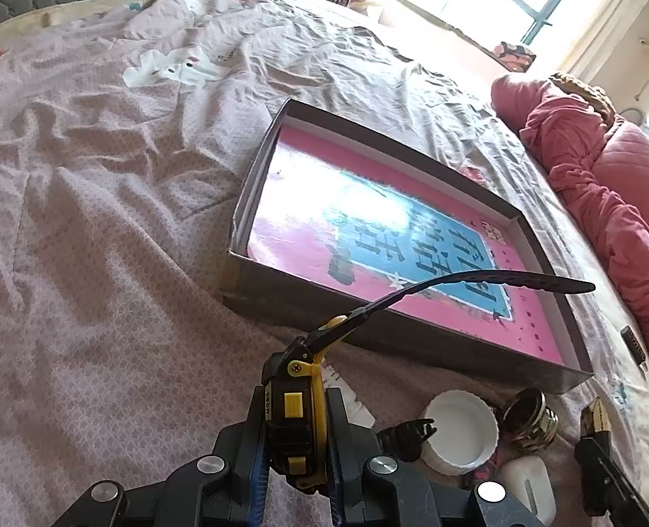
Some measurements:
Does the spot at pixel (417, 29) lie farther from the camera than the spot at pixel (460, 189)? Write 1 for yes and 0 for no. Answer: 1
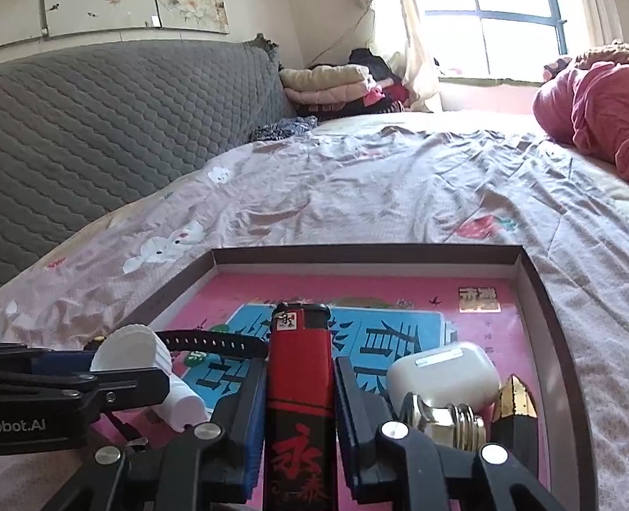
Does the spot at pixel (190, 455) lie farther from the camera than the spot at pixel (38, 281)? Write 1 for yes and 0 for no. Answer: 0
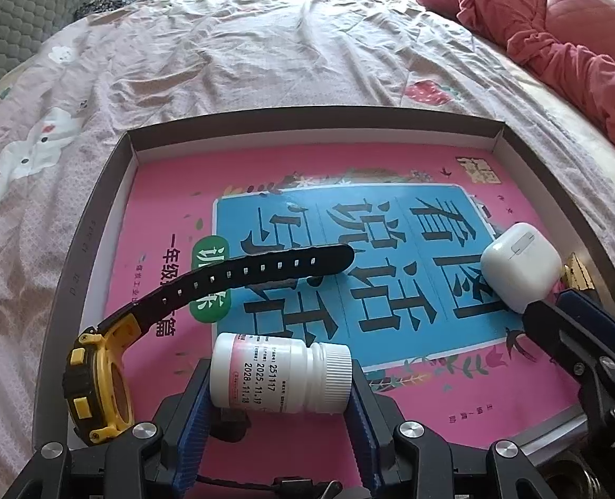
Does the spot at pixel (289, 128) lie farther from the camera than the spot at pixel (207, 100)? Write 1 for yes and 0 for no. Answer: 0
